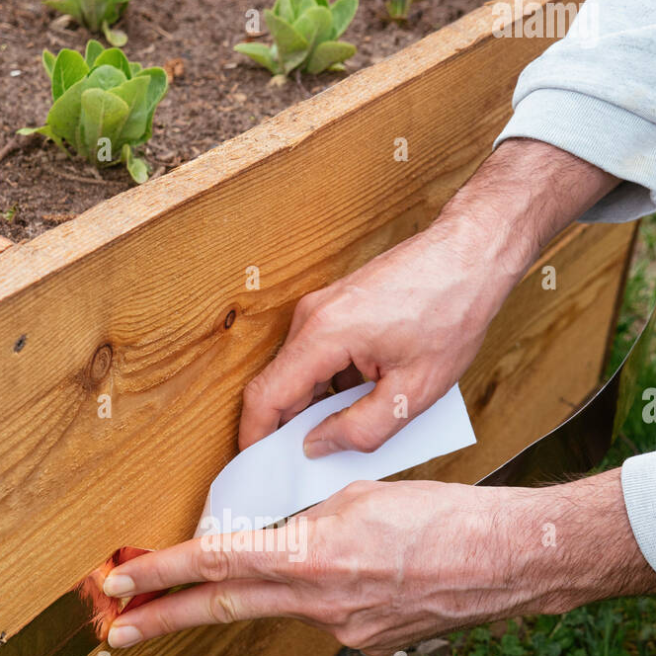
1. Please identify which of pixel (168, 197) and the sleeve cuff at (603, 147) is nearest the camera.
Pixel (168, 197).
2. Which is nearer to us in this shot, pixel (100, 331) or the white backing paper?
Pixel (100, 331).
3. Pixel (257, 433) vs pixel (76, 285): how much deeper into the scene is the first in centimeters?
15.4 cm.
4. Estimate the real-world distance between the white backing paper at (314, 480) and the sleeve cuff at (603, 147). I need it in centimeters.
24.8 cm.
